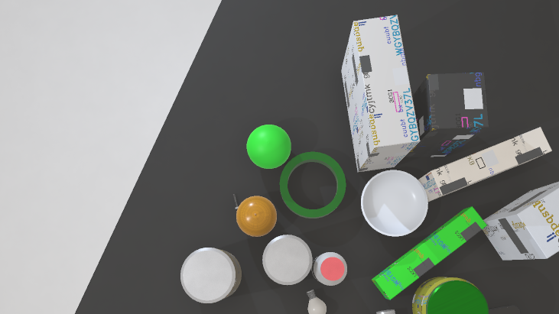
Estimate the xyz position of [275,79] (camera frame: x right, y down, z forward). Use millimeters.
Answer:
(-6, -123, 982)

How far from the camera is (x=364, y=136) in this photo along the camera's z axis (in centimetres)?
82.9

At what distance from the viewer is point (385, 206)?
93.8 cm

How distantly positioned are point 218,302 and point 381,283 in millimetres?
244

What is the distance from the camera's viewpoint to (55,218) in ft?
5.738

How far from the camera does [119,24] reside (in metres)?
1.847

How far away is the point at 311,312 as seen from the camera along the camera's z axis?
894 mm

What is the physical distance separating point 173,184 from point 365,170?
296 millimetres

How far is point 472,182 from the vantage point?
2.790ft

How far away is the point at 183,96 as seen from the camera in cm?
97.9

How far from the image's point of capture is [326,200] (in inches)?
37.24

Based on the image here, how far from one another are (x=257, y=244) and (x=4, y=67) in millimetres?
1252

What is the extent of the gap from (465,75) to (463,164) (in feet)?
0.472

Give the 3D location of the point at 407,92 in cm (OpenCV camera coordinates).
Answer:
(15.9, -8.0, 76.8)

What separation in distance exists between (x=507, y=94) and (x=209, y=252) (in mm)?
522

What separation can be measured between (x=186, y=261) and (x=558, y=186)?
0.495 m

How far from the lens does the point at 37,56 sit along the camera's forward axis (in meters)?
1.835

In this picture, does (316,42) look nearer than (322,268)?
No

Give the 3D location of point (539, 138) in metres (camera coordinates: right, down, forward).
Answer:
(0.360, -0.025, 0.859)
